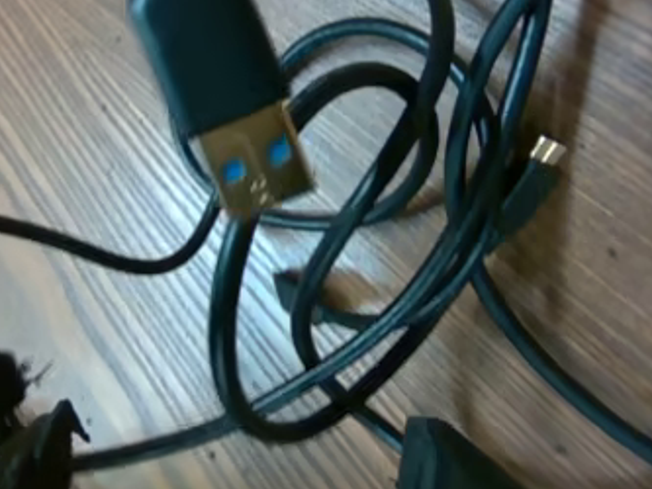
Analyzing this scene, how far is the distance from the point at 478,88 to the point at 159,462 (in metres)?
0.231

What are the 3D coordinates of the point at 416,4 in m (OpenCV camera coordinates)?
(0.026, -0.071, 0.189)

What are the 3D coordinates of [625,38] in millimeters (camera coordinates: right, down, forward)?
(72, -51, 162)

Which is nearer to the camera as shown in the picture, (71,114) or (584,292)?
(584,292)

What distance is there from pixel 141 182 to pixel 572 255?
0.176 m

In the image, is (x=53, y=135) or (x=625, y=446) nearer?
(x=625, y=446)

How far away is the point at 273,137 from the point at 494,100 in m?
0.127

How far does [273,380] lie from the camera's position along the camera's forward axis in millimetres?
250

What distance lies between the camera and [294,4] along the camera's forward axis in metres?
0.212

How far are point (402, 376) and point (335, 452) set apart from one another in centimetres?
4.5

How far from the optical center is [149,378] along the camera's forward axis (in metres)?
0.295

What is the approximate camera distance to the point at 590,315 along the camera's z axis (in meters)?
0.180

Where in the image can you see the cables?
(416, 306)

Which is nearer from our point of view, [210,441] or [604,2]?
[604,2]

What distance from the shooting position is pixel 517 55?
0.542 feet

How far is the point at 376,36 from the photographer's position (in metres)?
0.197

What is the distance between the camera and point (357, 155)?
210 millimetres

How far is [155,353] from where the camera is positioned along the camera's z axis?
0.946ft

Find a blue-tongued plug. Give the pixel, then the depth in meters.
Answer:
[235, 87], 0.068 meters
